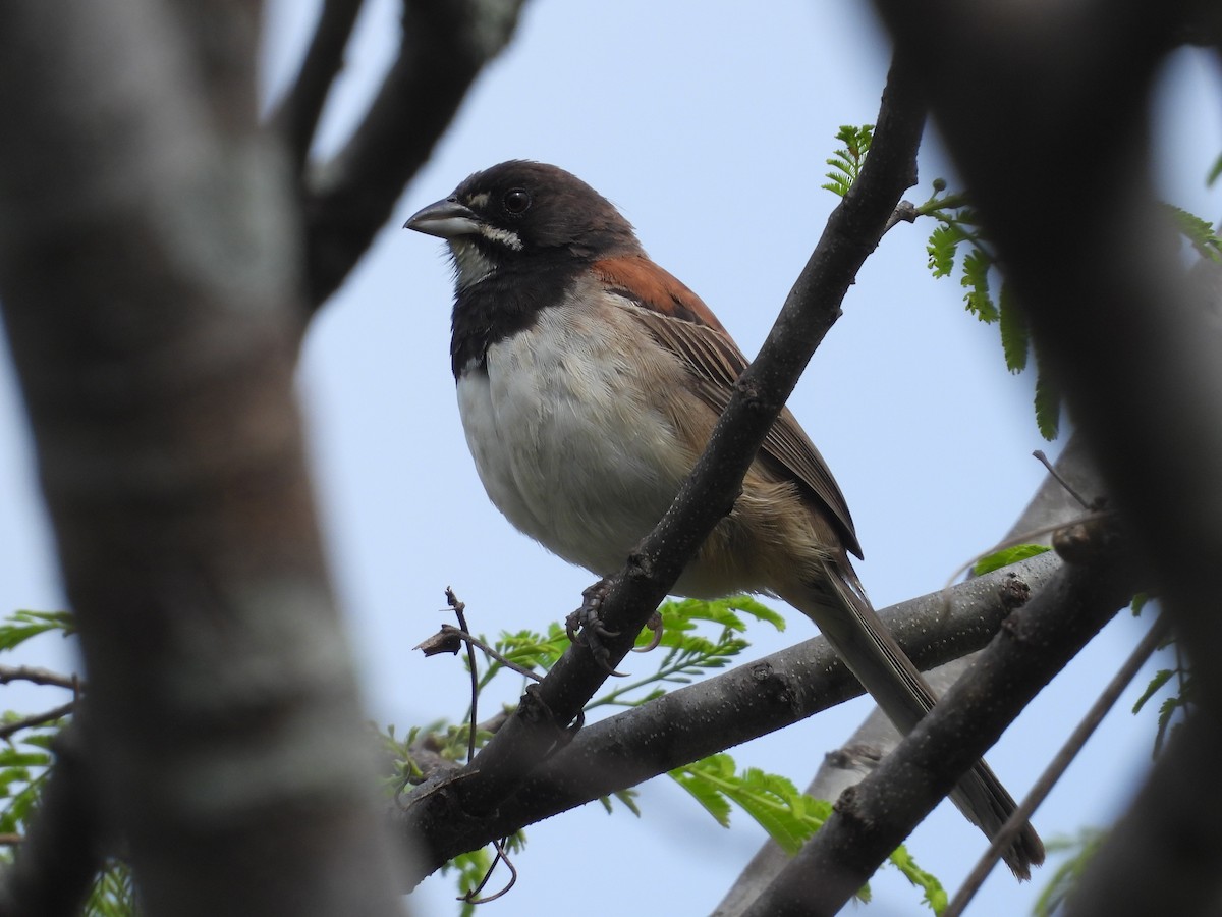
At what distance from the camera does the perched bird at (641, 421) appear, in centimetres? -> It's roughly 37.9 cm from the lens.
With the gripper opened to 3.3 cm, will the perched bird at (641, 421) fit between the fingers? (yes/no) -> No
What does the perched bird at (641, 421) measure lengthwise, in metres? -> I'd guess 0.172 m.
